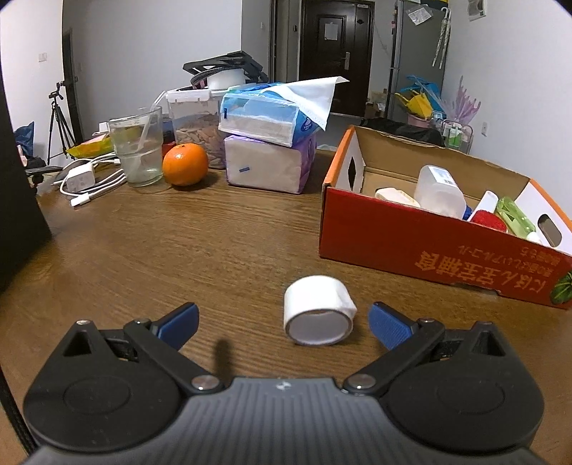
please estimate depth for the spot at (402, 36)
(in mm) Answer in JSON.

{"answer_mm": 1950}

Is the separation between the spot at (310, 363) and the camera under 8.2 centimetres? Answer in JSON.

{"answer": false}

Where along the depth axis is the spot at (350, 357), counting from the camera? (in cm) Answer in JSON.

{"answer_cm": 16.6}

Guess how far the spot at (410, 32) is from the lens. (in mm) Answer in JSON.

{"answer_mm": 1891}

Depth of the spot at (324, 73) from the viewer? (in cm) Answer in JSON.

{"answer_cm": 388.4}

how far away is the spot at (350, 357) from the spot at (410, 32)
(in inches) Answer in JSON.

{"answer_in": 119.7}

